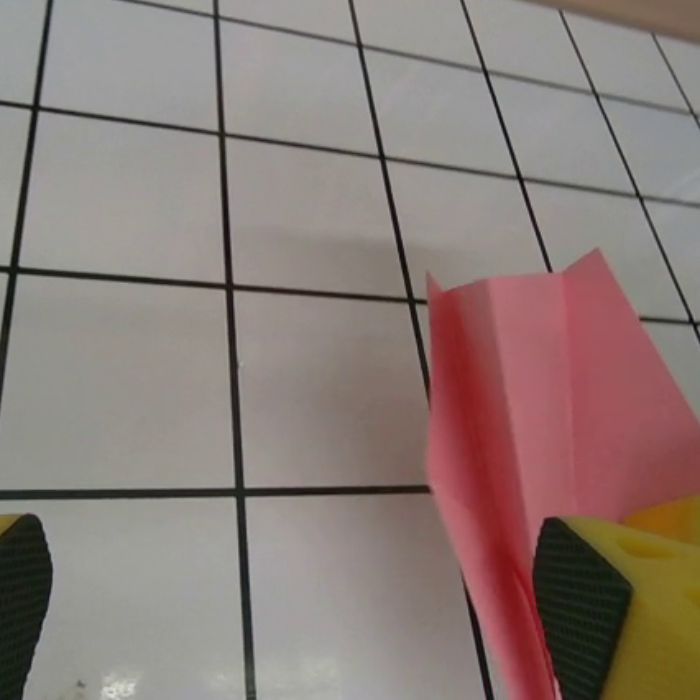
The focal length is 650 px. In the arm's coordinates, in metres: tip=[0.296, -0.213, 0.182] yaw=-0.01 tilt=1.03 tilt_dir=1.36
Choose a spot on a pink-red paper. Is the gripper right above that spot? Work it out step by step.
Pink-red paper: pixel (561, 413)
Going straight down, the gripper lands at: (137, 635)
Error right in the picture ~ 0.130 m
Error up in the picture ~ 0.067 m
Picture right, in the arm's axes = (cos(yaw), sin(yaw)) = (cos(-0.01), sin(-0.01)) = (1.000, -0.010)
Picture up, in the arm's axes = (-sin(yaw), cos(yaw)) = (0.010, 1.000)
Move = error right * picture right + error up * picture up = 0.130 * (1.000, -0.010) + 0.067 * (0.010, 1.000) = (0.131, 0.066) m
Target = tip + move = (0.296, -0.213) + (0.131, 0.066) = (0.427, -0.147) m
Length of the move = sqrt(0.131**2 + 0.066**2) = 0.147 m
Lined up (within 0.02 m)? 0.147 >= 0.02, so no
